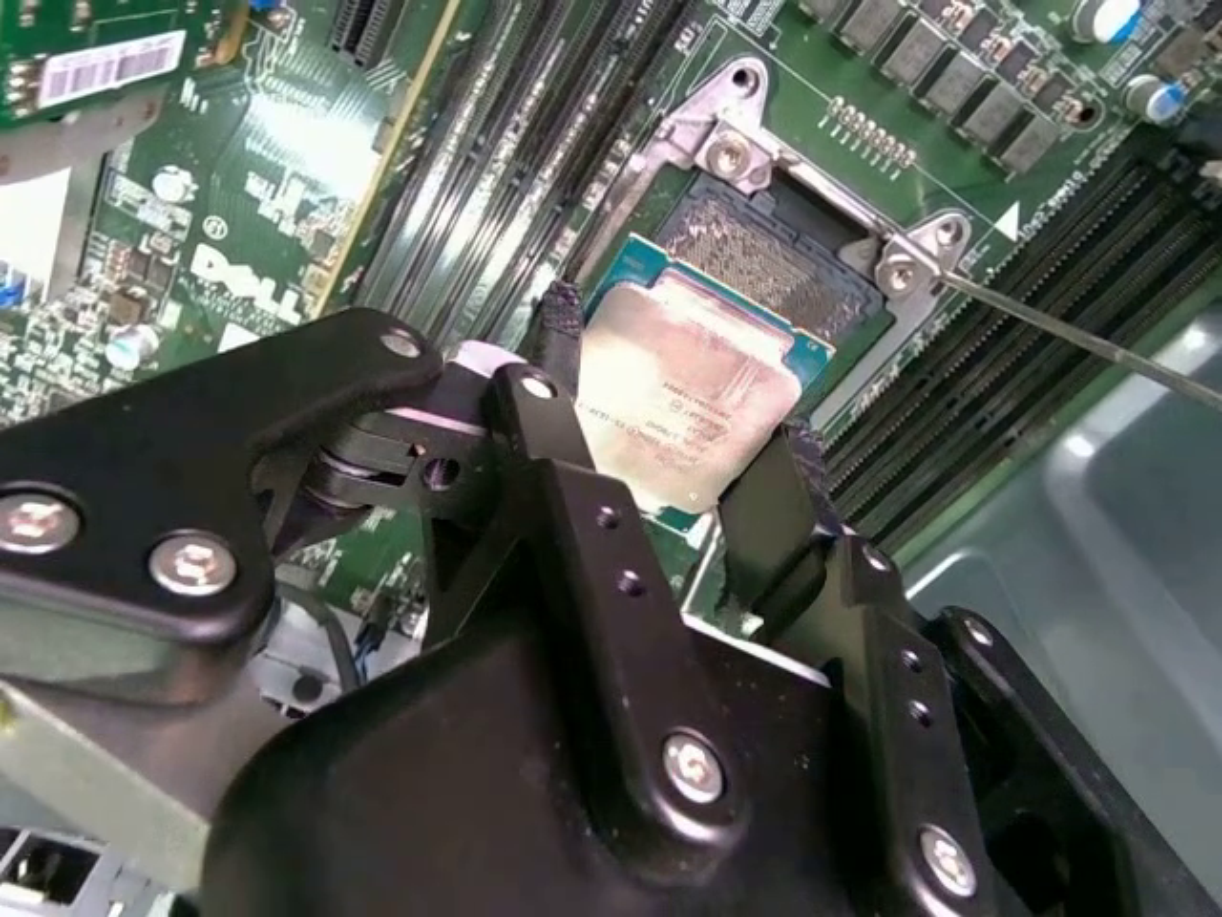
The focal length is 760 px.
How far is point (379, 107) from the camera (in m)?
0.155
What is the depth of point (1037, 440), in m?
0.193
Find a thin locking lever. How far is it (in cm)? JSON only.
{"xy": [1085, 339], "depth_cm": 12.6}
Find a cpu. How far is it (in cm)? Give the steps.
Pixel: (692, 394)
Edges: (582, 331), (763, 444)
Size in the image = √((763 - 582)² + (444 - 331)²) = 213 px
True size ≈ 4.3 cm
Depth = focal length · true size / size in the image = 760 · 4.3 / 213 = 15.3 cm
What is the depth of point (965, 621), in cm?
11.5
